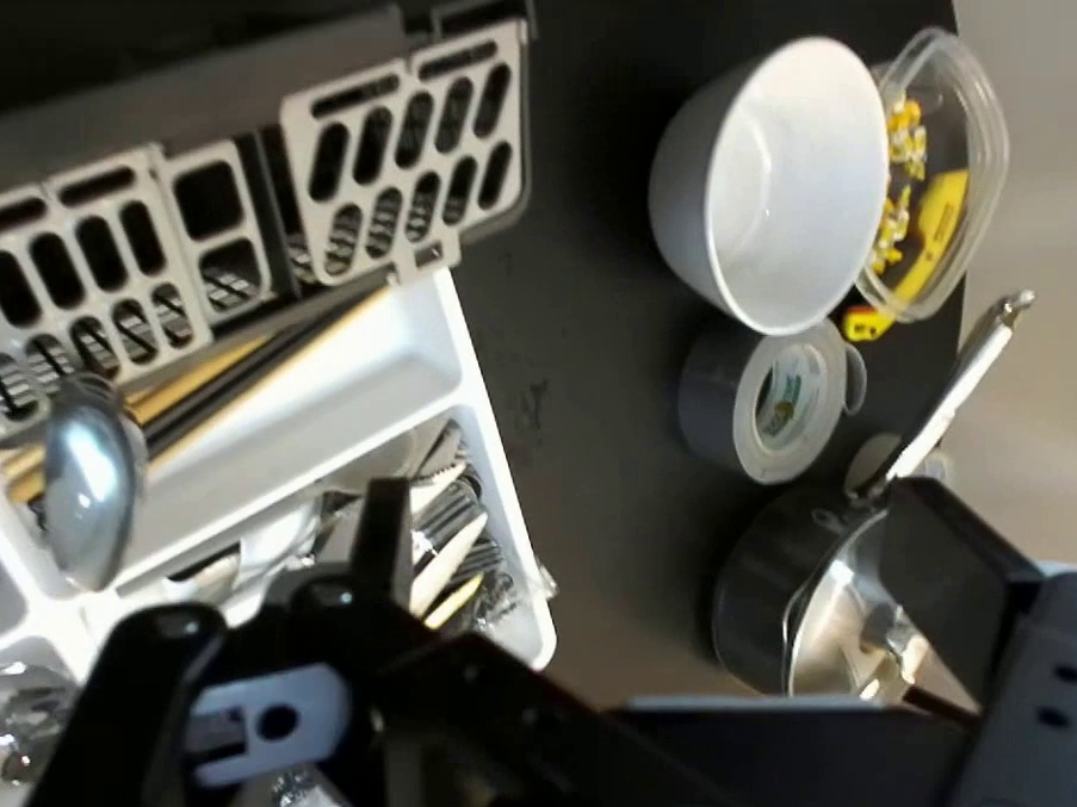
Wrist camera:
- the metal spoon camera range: 23.3 centimetres
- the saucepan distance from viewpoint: 67.5 centimetres
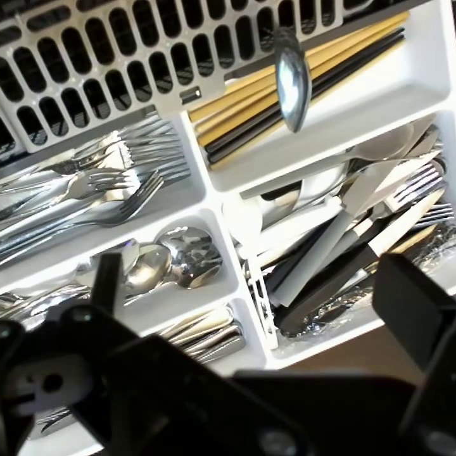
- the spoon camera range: 22.3 centimetres
